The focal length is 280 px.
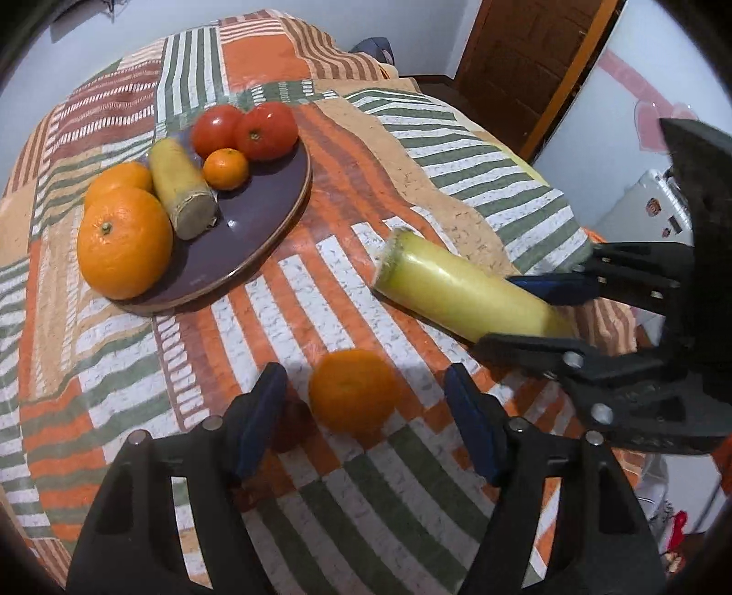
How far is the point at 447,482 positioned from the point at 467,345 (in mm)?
71

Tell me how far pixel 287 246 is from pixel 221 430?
0.110 meters

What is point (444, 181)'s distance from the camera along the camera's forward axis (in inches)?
8.20

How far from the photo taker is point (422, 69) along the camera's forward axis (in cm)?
143.5

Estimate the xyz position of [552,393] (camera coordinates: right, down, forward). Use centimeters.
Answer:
(10.9, 5.8, 13.1)

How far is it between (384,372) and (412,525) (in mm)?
72

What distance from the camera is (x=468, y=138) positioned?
0.814 feet

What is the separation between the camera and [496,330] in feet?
0.397

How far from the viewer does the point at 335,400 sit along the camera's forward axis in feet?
0.328

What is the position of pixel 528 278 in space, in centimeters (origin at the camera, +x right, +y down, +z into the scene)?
(8.7, -0.9, 13.4)

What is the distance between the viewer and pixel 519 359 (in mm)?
106

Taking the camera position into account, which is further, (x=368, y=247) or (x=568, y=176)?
(x=568, y=176)

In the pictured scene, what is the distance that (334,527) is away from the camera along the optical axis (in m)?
0.090

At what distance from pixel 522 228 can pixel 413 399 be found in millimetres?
144

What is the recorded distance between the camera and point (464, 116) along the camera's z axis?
308 millimetres

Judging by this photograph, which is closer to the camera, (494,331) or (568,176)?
(494,331)

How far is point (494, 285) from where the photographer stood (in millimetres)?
122

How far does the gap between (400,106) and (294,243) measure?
20.1 cm

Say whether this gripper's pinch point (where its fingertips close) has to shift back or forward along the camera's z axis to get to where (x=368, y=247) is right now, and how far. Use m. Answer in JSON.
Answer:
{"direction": "forward", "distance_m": 0.028}

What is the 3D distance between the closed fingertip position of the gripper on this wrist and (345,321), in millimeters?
25

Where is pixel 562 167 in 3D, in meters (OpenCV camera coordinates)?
(0.829, -0.541, 0.886)

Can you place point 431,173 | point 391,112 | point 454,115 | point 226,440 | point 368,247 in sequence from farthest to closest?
point 454,115 → point 391,112 → point 431,173 → point 368,247 → point 226,440

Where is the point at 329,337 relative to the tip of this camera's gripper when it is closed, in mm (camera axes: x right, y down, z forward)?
(-18, -14, 5)

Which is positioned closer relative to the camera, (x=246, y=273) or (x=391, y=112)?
(x=246, y=273)

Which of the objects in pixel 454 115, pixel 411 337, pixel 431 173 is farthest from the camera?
pixel 454 115

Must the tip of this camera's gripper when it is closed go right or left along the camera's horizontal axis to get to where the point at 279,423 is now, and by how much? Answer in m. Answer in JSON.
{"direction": "left", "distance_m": 0.040}

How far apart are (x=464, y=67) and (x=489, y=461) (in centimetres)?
220.7
